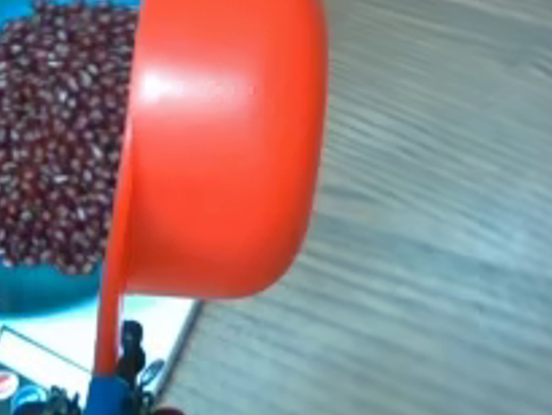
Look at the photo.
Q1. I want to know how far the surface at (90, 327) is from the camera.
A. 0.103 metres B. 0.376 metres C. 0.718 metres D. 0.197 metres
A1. B.

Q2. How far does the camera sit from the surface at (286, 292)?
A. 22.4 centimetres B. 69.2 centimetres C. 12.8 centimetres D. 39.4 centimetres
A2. D.

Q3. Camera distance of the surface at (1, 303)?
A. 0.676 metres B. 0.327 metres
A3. B.

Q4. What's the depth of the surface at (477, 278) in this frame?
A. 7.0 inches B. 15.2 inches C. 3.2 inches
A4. B.

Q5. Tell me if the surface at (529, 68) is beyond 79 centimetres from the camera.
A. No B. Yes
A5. A.

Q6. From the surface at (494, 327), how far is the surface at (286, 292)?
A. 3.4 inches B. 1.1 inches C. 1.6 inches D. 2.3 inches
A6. A.

